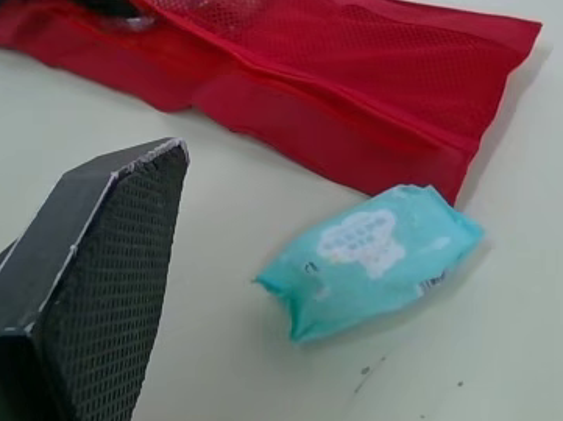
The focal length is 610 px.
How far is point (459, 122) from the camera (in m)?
0.354
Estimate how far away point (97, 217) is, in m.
0.069
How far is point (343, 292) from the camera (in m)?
0.260
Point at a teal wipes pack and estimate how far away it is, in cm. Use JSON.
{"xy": [370, 261], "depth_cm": 26.9}
